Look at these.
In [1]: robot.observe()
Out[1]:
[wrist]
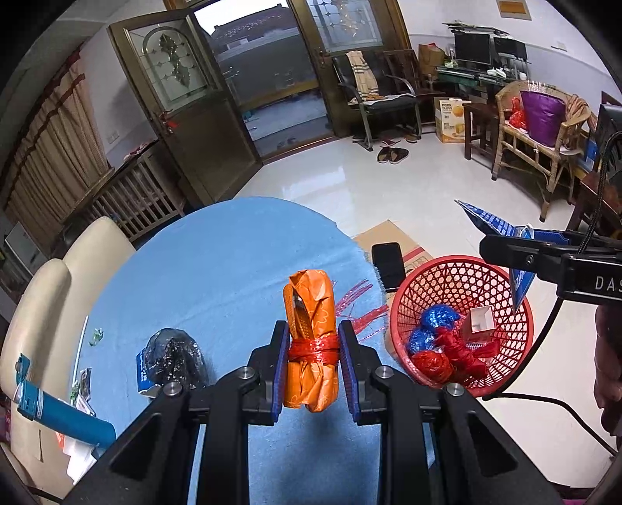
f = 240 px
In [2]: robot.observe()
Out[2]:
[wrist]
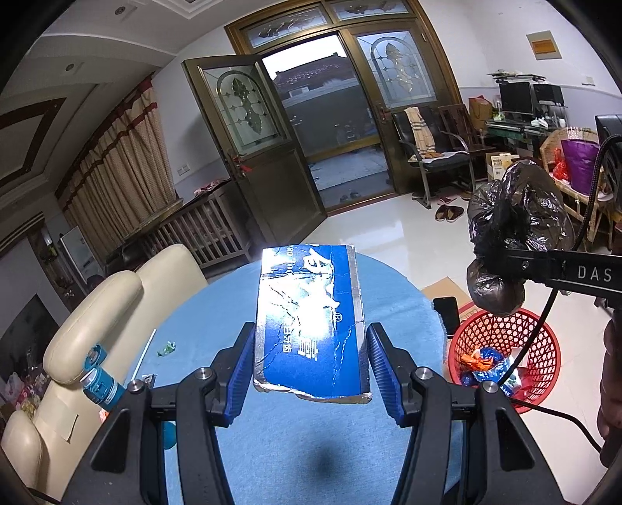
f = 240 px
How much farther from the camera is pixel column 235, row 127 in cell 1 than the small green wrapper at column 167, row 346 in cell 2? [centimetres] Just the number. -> 141.3
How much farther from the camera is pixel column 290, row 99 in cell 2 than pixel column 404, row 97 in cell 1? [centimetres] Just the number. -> 65.8
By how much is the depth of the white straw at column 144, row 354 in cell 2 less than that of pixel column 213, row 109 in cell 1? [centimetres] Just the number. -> 107.4
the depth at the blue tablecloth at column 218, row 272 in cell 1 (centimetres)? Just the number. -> 44.8
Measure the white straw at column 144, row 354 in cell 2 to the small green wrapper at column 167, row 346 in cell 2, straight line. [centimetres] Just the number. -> 13.4
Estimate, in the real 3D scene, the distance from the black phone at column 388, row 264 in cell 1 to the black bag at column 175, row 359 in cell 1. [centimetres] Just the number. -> 48.4
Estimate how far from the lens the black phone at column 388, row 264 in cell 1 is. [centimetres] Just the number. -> 55.6
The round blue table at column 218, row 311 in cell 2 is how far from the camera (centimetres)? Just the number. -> 68.7
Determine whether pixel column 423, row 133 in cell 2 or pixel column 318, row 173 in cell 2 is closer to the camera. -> pixel column 423, row 133 in cell 2
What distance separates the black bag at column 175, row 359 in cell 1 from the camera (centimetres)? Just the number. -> 25.5
